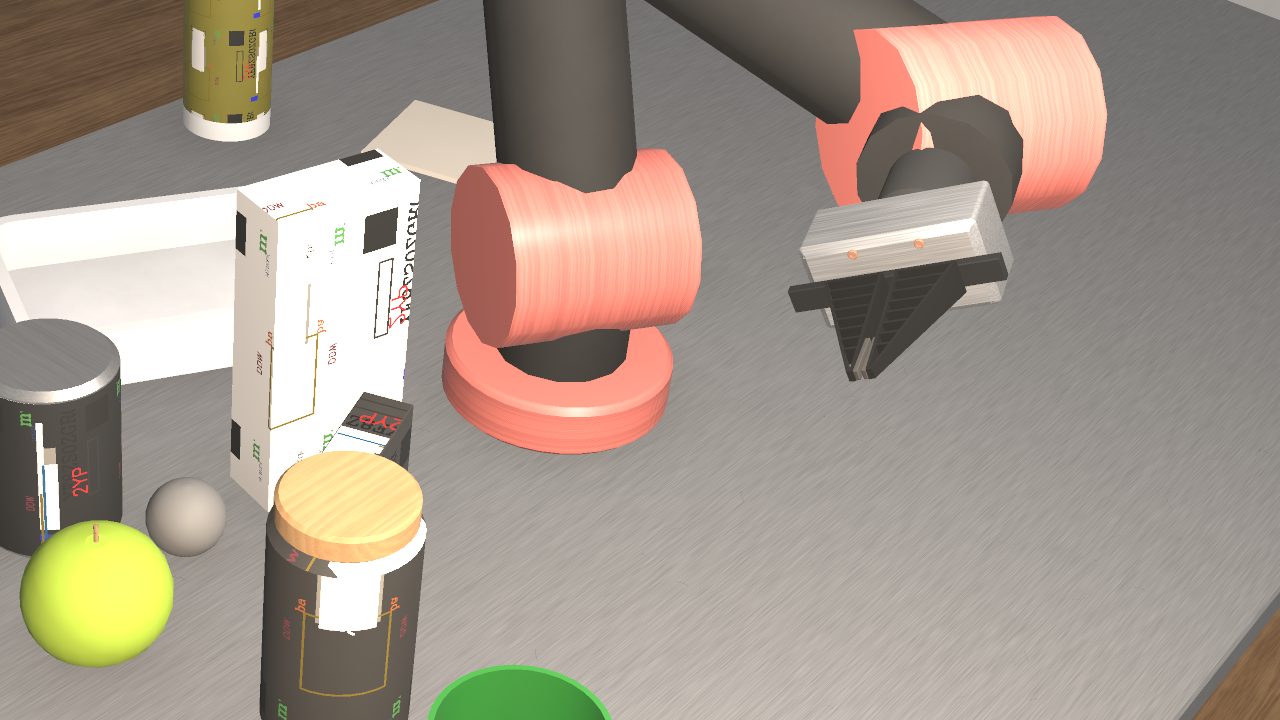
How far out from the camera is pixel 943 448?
1.247 metres

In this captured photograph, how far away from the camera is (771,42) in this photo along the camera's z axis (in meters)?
1.076

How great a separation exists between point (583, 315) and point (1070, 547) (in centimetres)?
32.2

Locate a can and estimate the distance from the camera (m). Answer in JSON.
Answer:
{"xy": [57, 430], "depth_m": 1.001}

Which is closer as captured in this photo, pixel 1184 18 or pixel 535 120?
pixel 535 120

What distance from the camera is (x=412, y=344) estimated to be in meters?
1.262

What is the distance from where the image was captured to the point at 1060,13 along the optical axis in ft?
6.080

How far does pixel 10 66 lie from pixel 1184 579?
243.5cm

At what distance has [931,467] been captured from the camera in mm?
1228

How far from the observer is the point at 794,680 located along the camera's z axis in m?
1.052

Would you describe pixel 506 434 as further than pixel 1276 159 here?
No

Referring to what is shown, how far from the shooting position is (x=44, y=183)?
4.471 ft

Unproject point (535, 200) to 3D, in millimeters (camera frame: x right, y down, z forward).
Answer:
(-59, -91, 1125)

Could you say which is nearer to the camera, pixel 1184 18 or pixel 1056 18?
pixel 1056 18

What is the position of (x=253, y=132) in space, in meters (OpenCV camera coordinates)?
(-0.283, -0.167, 1.451)

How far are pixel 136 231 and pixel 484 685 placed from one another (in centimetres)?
51.7

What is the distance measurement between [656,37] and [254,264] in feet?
2.387

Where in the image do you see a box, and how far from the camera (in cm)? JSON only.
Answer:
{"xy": [317, 307], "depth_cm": 105.1}

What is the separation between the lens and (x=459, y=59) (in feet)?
5.266
